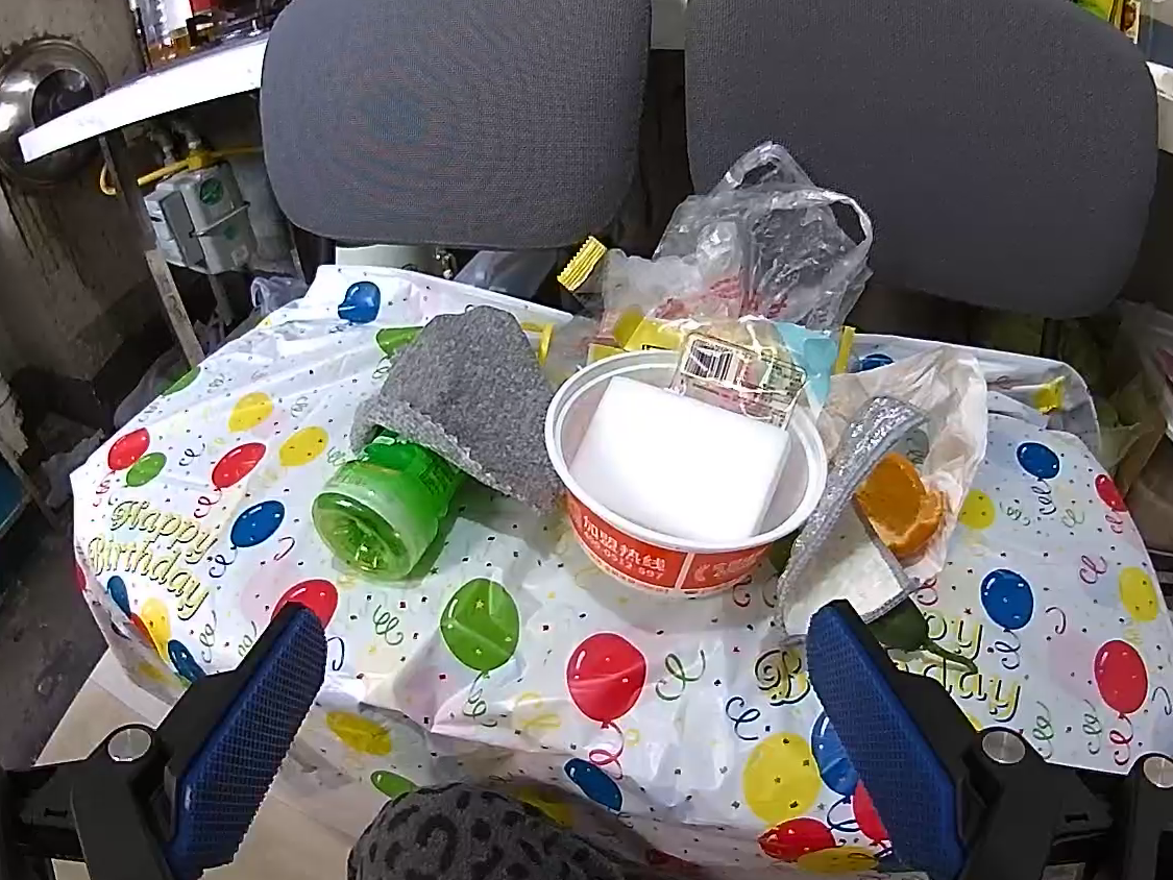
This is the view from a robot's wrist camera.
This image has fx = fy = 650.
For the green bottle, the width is 68 millimeters.
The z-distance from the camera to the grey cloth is 391 millimeters.
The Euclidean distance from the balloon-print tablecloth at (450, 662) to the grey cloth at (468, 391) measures 162 millimeters.
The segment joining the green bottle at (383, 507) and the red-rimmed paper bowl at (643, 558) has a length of 135 millimeters.
